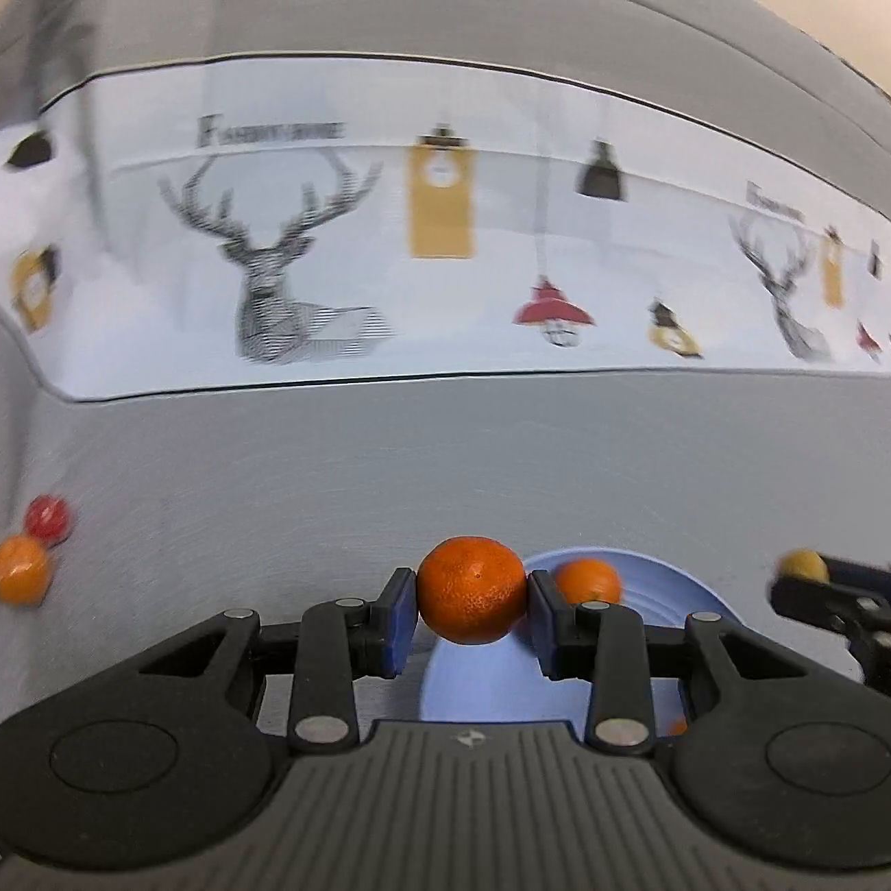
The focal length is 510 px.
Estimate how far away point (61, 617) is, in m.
0.20
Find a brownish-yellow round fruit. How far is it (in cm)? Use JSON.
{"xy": [804, 564], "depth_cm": 18.4}
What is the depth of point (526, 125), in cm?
41.4
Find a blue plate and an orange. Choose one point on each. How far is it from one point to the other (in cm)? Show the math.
Blue plate: pixel (495, 682), depth ≈ 23.4 cm
Orange: pixel (473, 589), depth ≈ 14.0 cm
Offset in the image plane ≈ 7.5 cm
Depth offset = 23.4 - 14.0 = 9.4 cm
Total distance = √(offset in the image plane² + depth offset²) = √(7.5² + 9.4²) = 12.0 cm
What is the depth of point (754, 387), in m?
0.48
